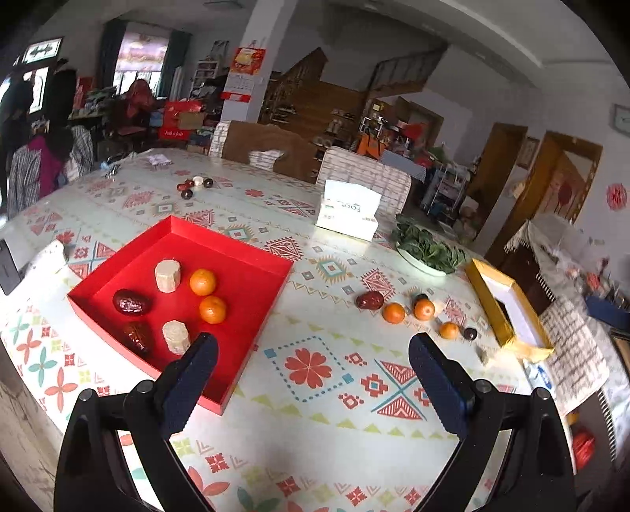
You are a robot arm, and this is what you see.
Can I get the width of the tissue box at [338, 216]? roughly 0.068 meters
Which of the red tray at [252, 276] or the orange at [202, 281] is the shorter distance from the camera? The orange is closer.
Which object has the greater depth, the tissue box at [338, 216] or the dark date at [130, 303]? The tissue box, I'd say.
